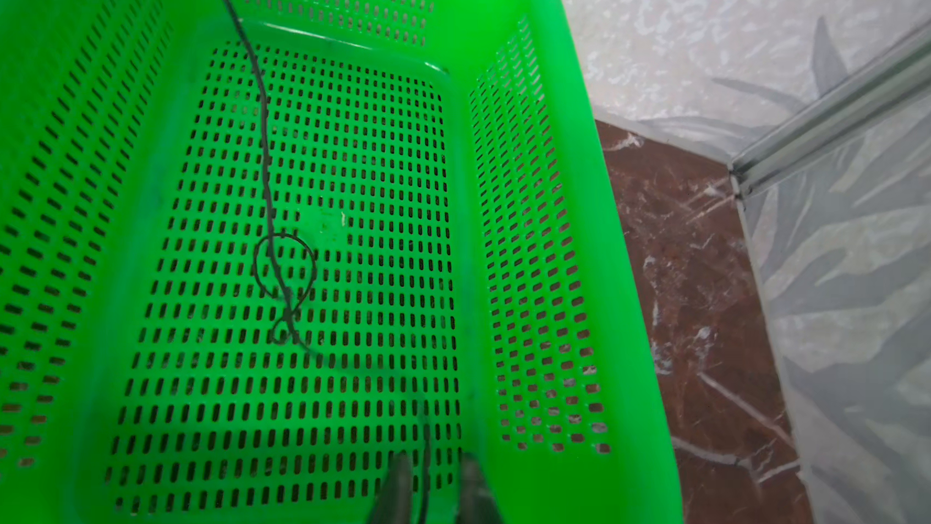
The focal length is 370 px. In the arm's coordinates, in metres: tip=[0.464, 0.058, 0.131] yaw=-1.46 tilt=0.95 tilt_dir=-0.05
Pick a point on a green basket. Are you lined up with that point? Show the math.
Green basket: pixel (136, 443)
Going straight down, the gripper lands at: (378, 463)
Error right in the image ≈ -0.111 m
Error up in the image ≈ 0.007 m
Image right, in the arm's axes = (cos(yaw), sin(yaw)) = (cos(-1.46), sin(-1.46)) = (0.111, -0.994)
Image up, in the arm's axes = (-sin(yaw), cos(yaw)) = (0.994, 0.111)
Move = error right × image right + error up × image up = -0.111 × (0.111, -0.994) + 0.007 × (0.994, 0.111) = (-0.005, 0.111) m
Goal = tip + move = (0.464, 0.058) + (-0.005, 0.111) = (0.459, 0.169) m
Length of the move = √((-0.005)² + 0.111²) = 0.111 m
Lined up (within 0.02 m)? 0.111 ≥ 0.02, so no
